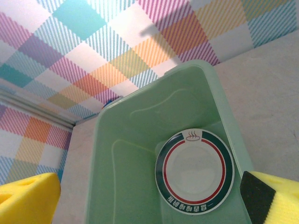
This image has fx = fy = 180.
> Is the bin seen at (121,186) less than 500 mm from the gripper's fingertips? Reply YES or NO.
YES.
